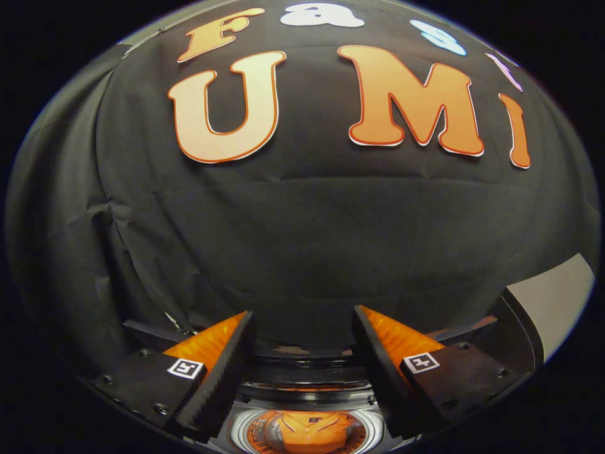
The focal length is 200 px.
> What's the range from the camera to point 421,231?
Somewhere near 42.9 cm.
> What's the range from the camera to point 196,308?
Somewhere near 62.6 cm.
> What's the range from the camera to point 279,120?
Somewhere near 36.5 cm.
